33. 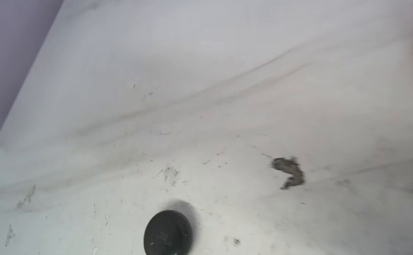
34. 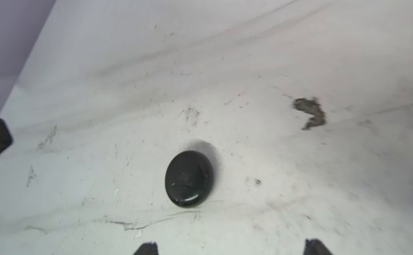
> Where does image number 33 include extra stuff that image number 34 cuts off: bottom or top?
Top
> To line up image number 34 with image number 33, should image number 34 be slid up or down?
Down
